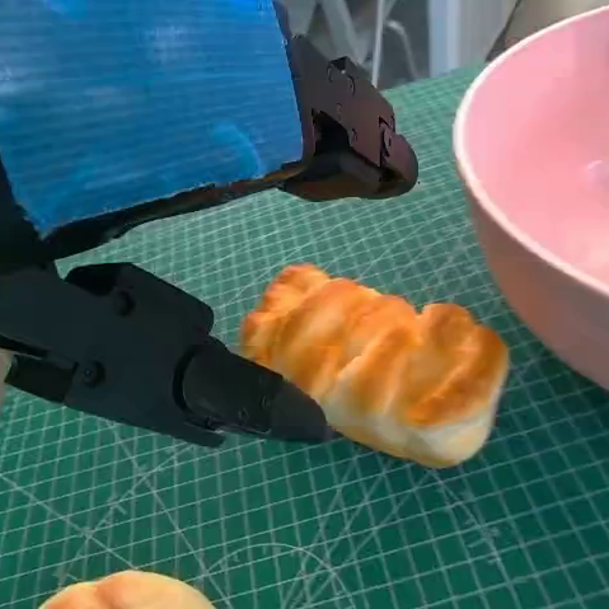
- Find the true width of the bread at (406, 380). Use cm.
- 5.8 centimeters
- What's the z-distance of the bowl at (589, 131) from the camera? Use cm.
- 23.0 centimeters
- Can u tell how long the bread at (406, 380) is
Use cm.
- 10.3 centimeters
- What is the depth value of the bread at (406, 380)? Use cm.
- 17.7 centimeters
